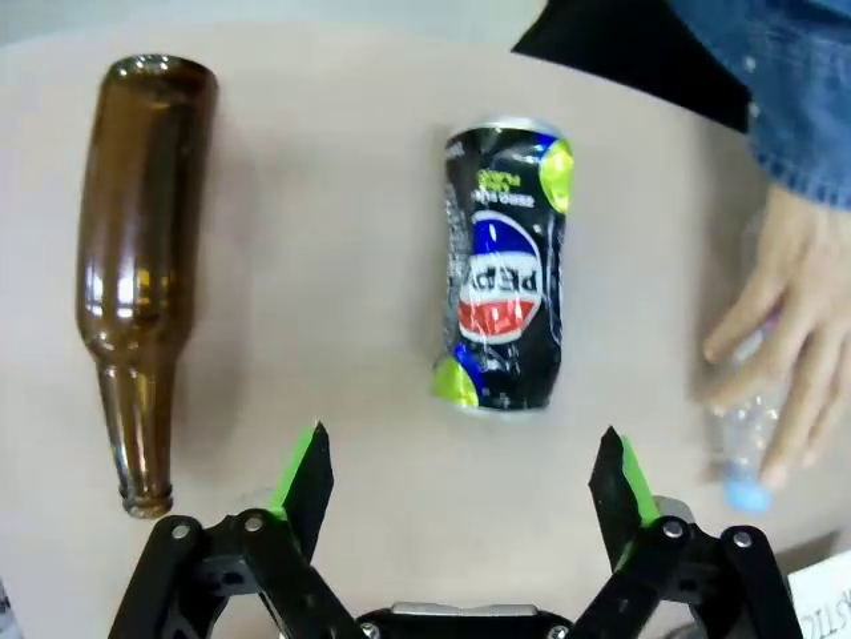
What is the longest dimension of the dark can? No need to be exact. 11 centimetres
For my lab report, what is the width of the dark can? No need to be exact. 5 centimetres
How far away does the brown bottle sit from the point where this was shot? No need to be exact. 16 centimetres
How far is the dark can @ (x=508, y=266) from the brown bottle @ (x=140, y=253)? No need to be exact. 14 centimetres
